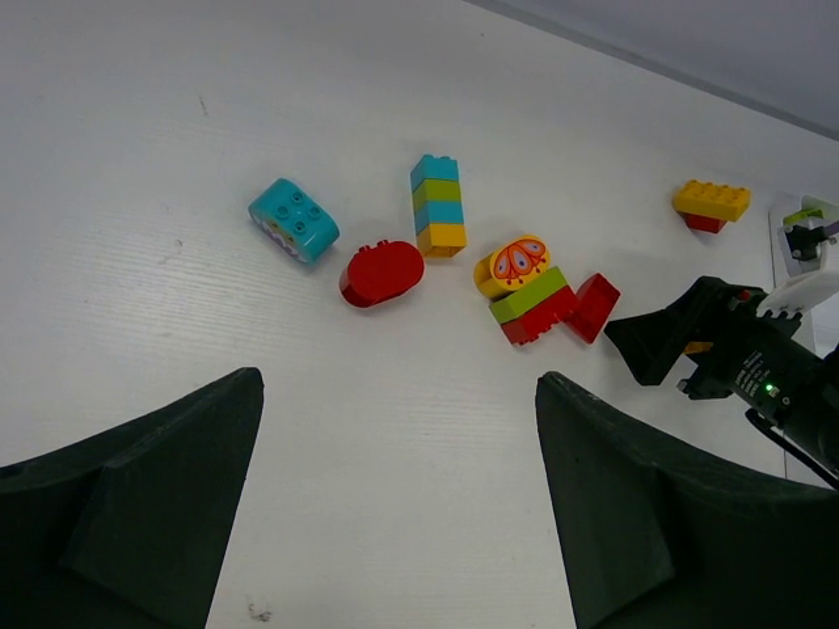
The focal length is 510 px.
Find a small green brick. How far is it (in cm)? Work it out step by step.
Position in the image: (507, 308)
Endpoints: (495, 316), (562, 275)
Apparent size = √((562 - 495)² + (316 - 275)²) = 79 px
Physical size ≈ 6.9 cm
Depth = focal length × physical size / apparent size = 510 × 6.9 / 79 = 44.5 cm
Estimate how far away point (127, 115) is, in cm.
37.7
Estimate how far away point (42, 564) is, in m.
0.063
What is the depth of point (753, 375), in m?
0.365
